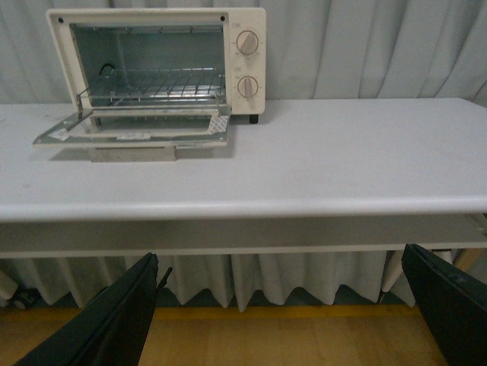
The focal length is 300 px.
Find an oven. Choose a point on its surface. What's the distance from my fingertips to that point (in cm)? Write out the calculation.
Where the fingertips would meet: at (267, 254), depth: about 10.0 cm
Oven: at (160, 78), depth: about 67.3 cm
Forward = object depth - fingertip depth = 67.3 - 10.0 = 57.3 cm
Right of the fingertips: about -19.5 cm
Down from the fingertips: about -26.4 cm
Distance = sqrt(forward^2 + right^2 + down^2) = sqrt(57.3^2 + (-19.5)^2 + (-26.4)^2) = 66.0 cm
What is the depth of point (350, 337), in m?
0.930
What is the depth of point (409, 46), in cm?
68.2
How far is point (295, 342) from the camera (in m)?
0.921
